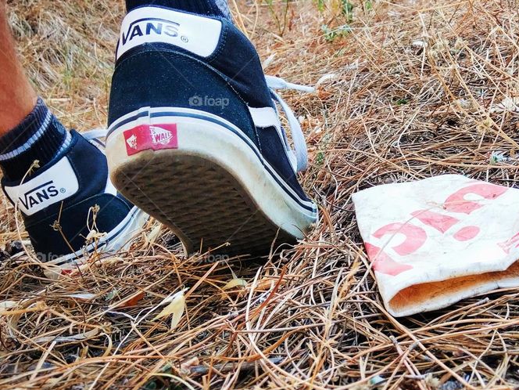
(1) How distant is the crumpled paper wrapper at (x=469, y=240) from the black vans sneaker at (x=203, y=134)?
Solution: 18.5 cm
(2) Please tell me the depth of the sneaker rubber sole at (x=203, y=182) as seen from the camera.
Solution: 43.0 cm
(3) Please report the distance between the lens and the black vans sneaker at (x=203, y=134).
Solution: 41.3 cm
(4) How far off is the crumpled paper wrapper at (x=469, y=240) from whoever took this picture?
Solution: 43.7 cm
